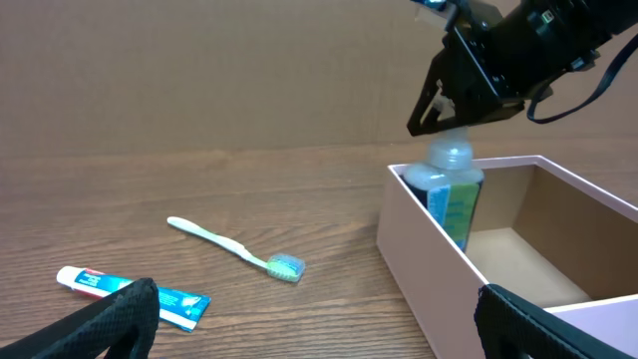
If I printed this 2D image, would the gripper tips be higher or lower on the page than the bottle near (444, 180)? The gripper tips are lower in the 2D image.
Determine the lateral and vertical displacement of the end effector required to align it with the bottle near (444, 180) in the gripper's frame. It's 11.3 cm right and 5.7 cm down in the gripper's frame.
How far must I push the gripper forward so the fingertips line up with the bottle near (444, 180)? It's 19.3 cm.
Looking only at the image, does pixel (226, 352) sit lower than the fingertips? Yes.
